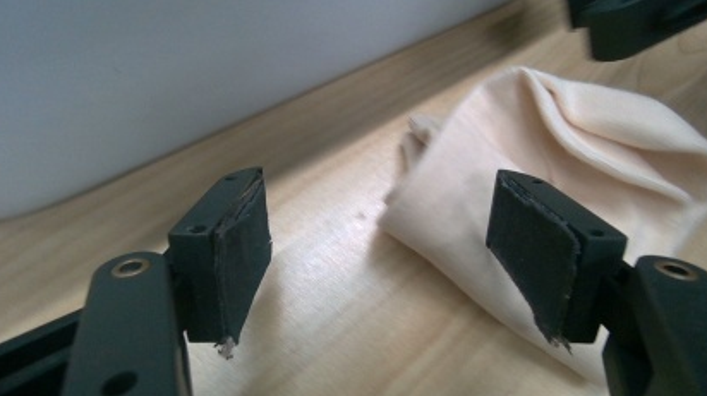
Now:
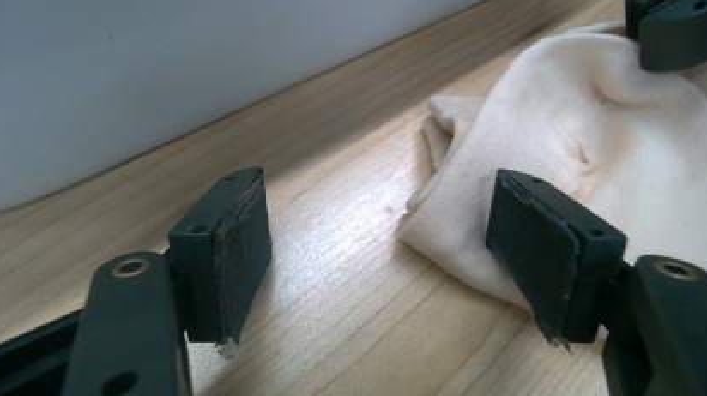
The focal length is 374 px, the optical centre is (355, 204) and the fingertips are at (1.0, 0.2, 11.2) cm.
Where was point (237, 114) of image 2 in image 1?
[229, 129]
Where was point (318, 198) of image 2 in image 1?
[299, 205]
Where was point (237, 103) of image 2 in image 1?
[229, 120]
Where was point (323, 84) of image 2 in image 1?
[308, 102]
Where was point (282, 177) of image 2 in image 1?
[268, 186]
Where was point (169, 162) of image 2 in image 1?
[169, 171]
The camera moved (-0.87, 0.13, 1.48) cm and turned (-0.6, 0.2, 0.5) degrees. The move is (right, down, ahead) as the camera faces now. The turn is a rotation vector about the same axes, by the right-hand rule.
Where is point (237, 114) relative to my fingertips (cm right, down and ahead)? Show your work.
In image 1: (229, 129)
Lens distortion: small
With the camera's turn undone = (229, 129) rotated by (0.6, -0.2, -0.5) degrees = (227, 126)
Disparity in y = 126 - 114 = 12 px
Pixels from centre = 126 - 204 = -78 px
Depth = (focal length * move down - pixels from centre * move ahead) / disparity = (374 * 0.13 - (-78) * 1.48) / 12 = (48.62 - (-115.44)) / 12 = 164.06 / 12 = 13.7 cm
Right of the camera = (x - centre x) * depth / focal length = (237 - 355) * 13.7 / 374 = -4.3 cm
Down from the camera = (y - centre y) * depth / focal length = (114 - 204) * 13.7 / 374 = -3.3 cm
From the fingertips = (right, down, depth) - fingertips = (-4.3, -3.3, 13.7) - (1.0, 0.2, 11.2) = (-5.3, -3.5, 2.5) cm
If I closed now, would that point be between the fingertips? no
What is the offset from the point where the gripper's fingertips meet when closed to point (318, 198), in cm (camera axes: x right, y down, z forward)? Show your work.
In image 1: (299, 205)
Lens distortion: small
With the camera's turn undone = (299, 205) rotated by (0.6, -0.2, -0.5) degrees = (298, 202)
Disparity in x = 298 - 318 = -20 px
Pixels from centre = 298 - 355 = -57 px
Depth = (focal length * move right - pixels from centre * move ahead) / disparity = (374 * (-0.87) - (-57) * 1.48) / (-20) = (-325.38 - (-84.36)) / (-20) = -241.02 / (-20) = 12.1 cm
Right of the camera = (x - centre x) * depth / focal length = (318 - 355) * 12.1 / 374 = -1.2 cm
Down from the camera = (y - centre y) * depth / focal length = (198 - 204) * 12.1 / 374 = -0.2 cm
From the fingertips = (right, down, depth) - fingertips = (-1.2, -0.2, 12.1) - (1.0, 0.2, 11.2) = (-2.2, -0.4, 0.9) cm
If I closed now, would that point be between the fingertips? maybe
